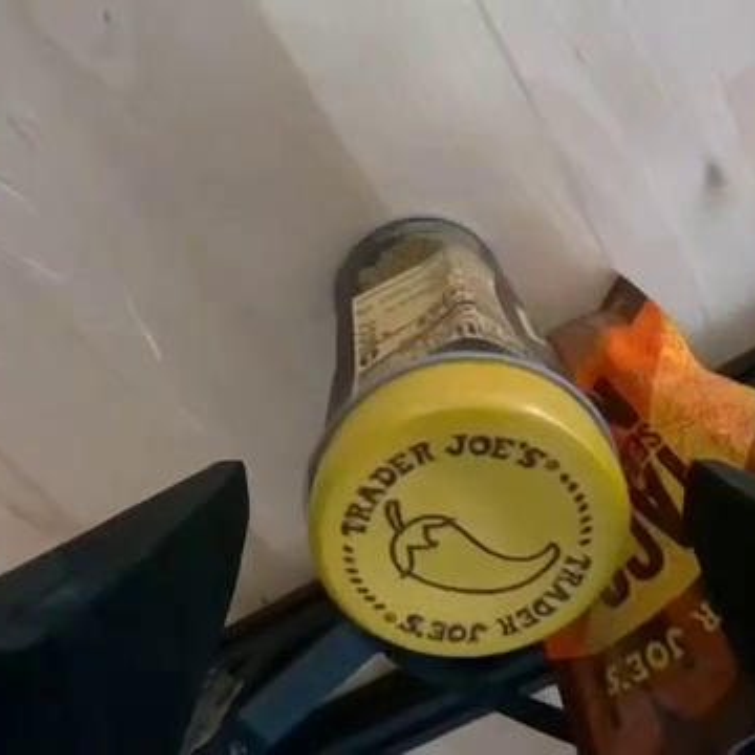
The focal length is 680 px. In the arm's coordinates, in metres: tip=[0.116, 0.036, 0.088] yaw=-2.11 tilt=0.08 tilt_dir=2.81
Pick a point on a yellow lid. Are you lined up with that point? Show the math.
Yellow lid: at (466, 514)
Going straight down, the gripper lands at: (474, 492)
Offset right in the image ≈ -0.002 m
Offset up in the image ≈ 0.001 m
Image right, in the arm's axes = (cos(yaw), sin(yaw)) = (cos(-2.11), sin(-2.11)) = (-0.513, -0.858)
Image up, in the arm's axes = (-sin(yaw), cos(yaw)) = (0.858, -0.513)
Move = offset right · image right + offset up · image up = -0.002 · (-0.513, -0.858) + 0.001 · (0.858, -0.513) = (0.002, 0.001) m
Goal = tip + move = (0.116, 0.036) + (0.002, 0.001) = (0.118, 0.037) m
Length of the move = √(0.002² + 0.001²) = 0.002 m
Lined up (within 0.02 m)? 0.002 < 0.02, so yes
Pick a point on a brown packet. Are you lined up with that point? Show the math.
Brown packet: at (663, 699)
Going straight down, the gripper lands at: (474, 492)
Offset right in the image ≈ 0.040 m
Offset up in the image ≈ -0.049 m
Image right, in the arm's axes = (cos(yaw), sin(yaw)) = (cos(-2.11), sin(-2.11)) = (-0.513, -0.858)
Image up, in the arm's axes = (-sin(yaw), cos(yaw)) = (0.858, -0.513)
Move = offset right · image right + offset up · image up = 0.040 · (-0.513, -0.858) + (-0.049) · (0.858, -0.513) = (-0.063, -0.009) m
Goal = tip + move = (0.116, 0.036) + (-0.063, -0.009) = (0.053, 0.027) m
Length of the move = √((-0.063)² + (-0.009)²) = 0.064 m
Lined up (within 0.02 m)? 0.064 ≥ 0.02, so no
